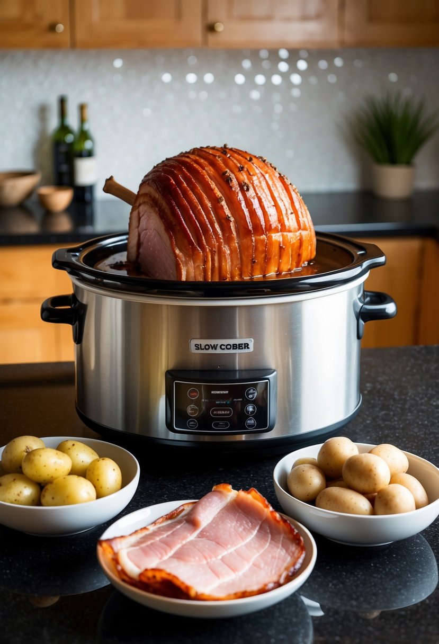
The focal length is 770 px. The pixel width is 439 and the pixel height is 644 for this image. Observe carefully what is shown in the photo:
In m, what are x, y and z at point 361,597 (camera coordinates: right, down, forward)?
(0.14, 0.27, 0.75)

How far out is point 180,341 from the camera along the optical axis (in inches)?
37.3

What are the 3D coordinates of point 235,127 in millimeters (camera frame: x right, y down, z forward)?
(65, -772, 3074)

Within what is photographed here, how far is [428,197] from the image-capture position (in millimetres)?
3080

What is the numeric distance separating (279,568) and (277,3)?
2.28 metres

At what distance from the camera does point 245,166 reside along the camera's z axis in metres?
1.10

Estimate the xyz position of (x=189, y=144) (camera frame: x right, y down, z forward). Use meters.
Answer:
(-0.12, -0.71, 3.08)

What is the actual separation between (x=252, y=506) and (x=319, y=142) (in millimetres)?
2551

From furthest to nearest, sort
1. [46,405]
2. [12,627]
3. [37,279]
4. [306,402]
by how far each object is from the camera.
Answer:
[37,279] > [46,405] > [306,402] > [12,627]

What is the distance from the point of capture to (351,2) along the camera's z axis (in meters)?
2.65

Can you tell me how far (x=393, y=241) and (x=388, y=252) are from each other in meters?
0.04

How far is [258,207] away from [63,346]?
5.11ft

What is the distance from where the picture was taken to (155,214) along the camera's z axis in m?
1.08

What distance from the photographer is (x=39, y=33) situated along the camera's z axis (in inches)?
100

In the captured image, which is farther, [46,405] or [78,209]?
[78,209]

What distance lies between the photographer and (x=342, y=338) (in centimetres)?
102

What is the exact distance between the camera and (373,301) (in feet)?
3.72

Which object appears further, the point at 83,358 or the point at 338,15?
the point at 338,15

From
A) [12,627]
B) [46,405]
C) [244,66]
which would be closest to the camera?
[12,627]

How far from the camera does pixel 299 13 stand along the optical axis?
262cm

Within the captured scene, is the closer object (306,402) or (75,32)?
(306,402)

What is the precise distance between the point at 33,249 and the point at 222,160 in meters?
1.44

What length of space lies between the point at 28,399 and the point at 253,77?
214 cm
